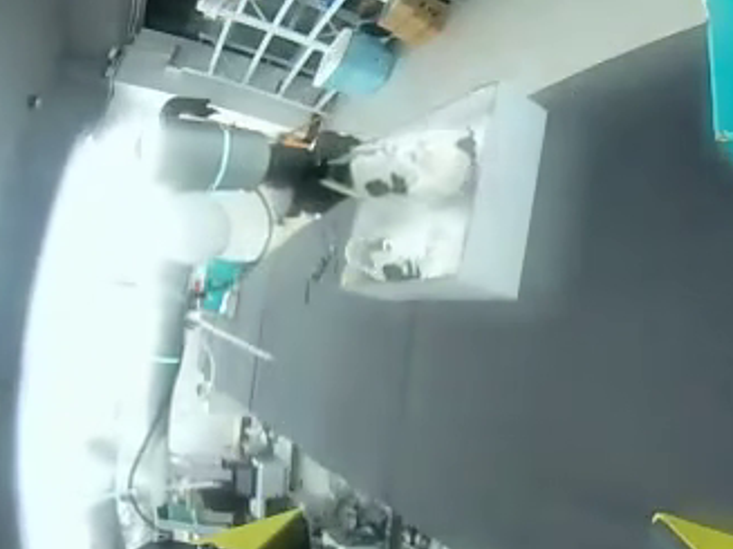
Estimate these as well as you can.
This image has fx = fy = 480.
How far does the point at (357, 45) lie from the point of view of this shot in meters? 3.5
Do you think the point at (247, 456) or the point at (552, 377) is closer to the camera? point at (552, 377)
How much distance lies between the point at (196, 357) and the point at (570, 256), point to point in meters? 4.3
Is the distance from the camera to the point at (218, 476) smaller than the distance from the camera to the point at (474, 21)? no
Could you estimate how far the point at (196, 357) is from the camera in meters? 4.3
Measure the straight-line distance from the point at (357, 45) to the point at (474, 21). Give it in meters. 1.1
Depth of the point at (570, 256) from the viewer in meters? 0.5
